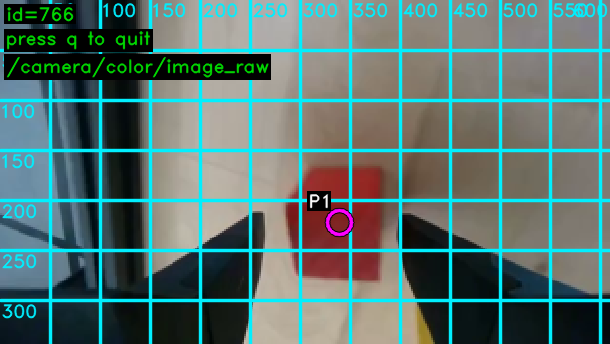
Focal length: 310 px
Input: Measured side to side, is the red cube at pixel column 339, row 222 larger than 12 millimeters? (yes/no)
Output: yes
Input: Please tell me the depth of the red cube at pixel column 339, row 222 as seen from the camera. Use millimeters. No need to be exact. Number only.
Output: 92
